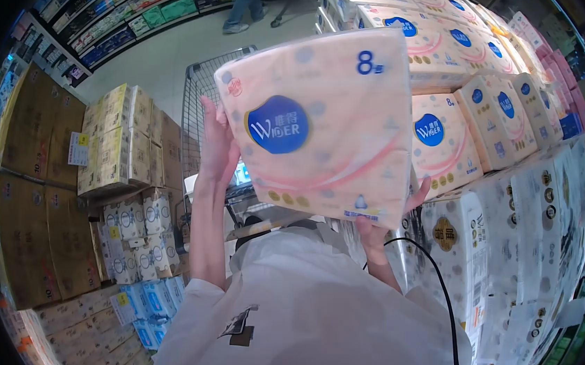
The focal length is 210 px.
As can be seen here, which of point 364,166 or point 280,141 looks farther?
point 280,141

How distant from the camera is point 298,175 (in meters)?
0.302

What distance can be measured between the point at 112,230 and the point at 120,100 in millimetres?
546

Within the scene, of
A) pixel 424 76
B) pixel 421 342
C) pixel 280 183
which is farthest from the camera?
pixel 424 76

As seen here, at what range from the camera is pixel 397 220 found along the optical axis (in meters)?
0.250

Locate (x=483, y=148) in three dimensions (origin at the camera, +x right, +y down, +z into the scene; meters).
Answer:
(0.510, -0.095, 0.397)

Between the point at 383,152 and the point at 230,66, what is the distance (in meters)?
0.222

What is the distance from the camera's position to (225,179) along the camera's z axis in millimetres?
333

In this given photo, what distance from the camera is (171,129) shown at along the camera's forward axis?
107.2cm

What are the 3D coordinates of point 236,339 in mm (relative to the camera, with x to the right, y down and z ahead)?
(-72, 195, 206)

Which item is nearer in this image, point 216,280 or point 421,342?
point 421,342

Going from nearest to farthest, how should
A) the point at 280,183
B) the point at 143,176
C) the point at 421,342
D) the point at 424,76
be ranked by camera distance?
1. the point at 421,342
2. the point at 280,183
3. the point at 424,76
4. the point at 143,176

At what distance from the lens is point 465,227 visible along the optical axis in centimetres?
30.9

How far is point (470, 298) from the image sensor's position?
0.925 feet

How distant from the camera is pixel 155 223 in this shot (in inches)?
31.58

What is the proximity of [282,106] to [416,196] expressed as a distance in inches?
9.14

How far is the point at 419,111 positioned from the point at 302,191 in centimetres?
35.6

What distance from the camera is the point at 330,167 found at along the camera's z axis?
264mm

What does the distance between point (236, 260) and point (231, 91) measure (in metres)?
0.446

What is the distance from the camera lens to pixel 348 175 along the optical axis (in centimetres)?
25.7

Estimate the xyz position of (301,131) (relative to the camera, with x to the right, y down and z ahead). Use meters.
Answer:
(0.011, -0.061, 0.254)

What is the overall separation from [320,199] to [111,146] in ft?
2.541
